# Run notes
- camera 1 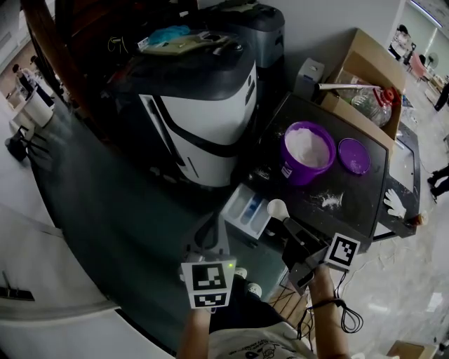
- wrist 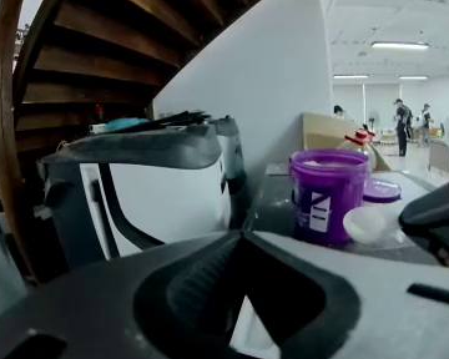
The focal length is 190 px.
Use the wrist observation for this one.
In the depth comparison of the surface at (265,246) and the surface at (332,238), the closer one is the surface at (265,246).
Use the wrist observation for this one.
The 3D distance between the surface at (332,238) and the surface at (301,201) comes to 10 centimetres.
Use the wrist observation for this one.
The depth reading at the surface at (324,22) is 113 centimetres.
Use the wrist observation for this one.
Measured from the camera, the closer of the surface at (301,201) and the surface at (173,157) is the surface at (301,201).
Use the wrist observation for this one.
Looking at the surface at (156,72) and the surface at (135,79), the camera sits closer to the surface at (135,79).
